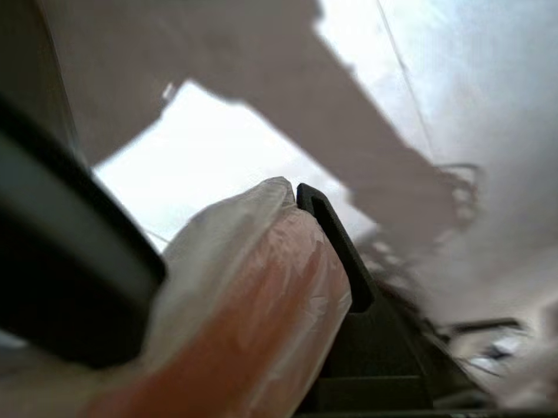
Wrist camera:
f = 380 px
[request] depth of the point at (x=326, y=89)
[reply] around 35.2 cm
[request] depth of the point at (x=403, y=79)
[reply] around 37.7 cm
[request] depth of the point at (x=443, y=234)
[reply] around 64.8 cm
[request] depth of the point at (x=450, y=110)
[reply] around 43.3 cm
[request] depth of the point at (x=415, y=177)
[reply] around 50.3 cm
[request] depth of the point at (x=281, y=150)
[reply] around 38.7 cm
